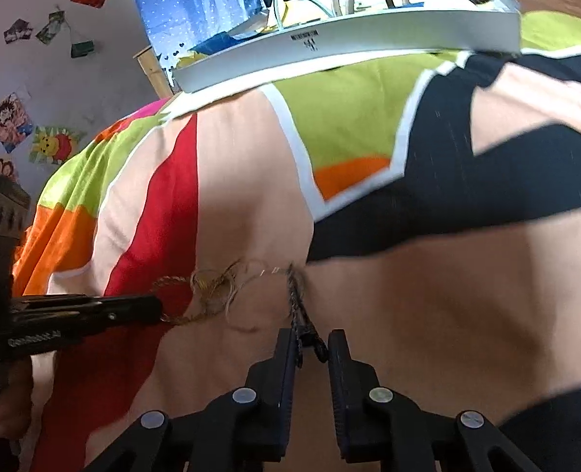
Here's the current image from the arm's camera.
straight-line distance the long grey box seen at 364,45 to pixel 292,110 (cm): 7.8
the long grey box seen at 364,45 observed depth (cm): 19.0
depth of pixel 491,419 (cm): 8.2
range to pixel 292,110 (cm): 20.8
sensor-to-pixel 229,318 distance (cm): 16.8
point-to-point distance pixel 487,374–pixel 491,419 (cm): 2.0
